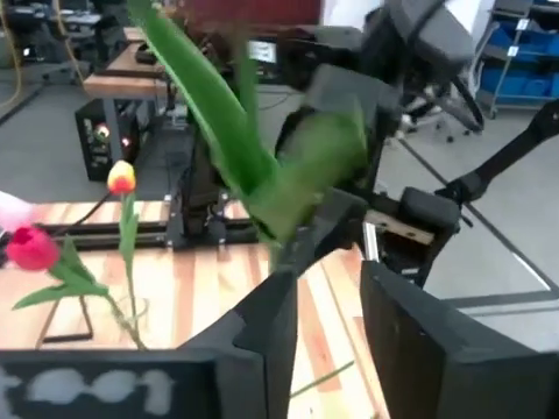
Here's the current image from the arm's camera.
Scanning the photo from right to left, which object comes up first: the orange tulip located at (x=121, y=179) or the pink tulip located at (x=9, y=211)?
the orange tulip
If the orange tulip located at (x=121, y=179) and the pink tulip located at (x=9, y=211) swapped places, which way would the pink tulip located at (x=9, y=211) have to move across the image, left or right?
right
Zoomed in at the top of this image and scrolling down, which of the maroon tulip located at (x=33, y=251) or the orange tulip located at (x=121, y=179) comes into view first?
the orange tulip
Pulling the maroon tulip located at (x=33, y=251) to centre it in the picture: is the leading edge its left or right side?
right
